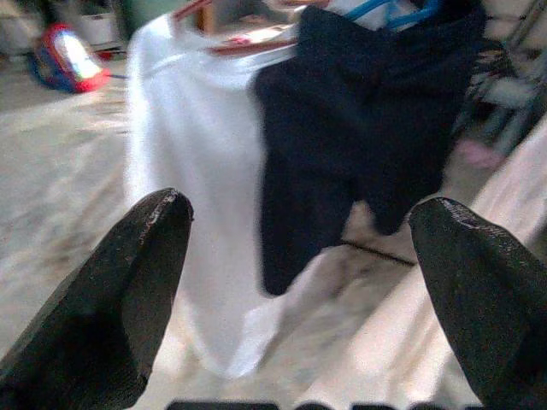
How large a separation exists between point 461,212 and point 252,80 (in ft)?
0.82

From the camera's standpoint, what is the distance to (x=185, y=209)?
0.10 meters

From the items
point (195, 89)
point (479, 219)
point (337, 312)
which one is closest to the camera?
point (479, 219)

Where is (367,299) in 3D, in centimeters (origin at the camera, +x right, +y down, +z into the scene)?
(24.8, 26.0, 91.8)

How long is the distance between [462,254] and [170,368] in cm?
81.4

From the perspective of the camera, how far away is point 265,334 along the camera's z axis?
749mm

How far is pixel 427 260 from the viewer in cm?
9.3

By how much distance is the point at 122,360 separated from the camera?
0.06m

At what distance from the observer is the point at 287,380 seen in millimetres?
778

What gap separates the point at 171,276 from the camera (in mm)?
85

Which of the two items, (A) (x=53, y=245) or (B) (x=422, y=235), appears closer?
(B) (x=422, y=235)

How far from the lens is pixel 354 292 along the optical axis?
92.9cm

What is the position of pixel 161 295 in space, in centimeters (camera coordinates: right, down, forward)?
(-2.5, 2.1, 7.8)

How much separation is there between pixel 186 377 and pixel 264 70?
2.283ft

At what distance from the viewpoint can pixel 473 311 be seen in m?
0.07

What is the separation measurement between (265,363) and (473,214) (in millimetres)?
808

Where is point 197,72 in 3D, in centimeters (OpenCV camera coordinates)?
(-7.1, -12.0, 32.0)

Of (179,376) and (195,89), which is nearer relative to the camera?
(195,89)

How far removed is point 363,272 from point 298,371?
0.33 metres

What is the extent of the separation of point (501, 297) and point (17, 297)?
1058mm

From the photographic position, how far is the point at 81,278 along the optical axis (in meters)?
0.06

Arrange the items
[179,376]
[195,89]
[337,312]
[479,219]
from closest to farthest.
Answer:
1. [479,219]
2. [195,89]
3. [179,376]
4. [337,312]

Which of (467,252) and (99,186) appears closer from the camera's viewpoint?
(467,252)
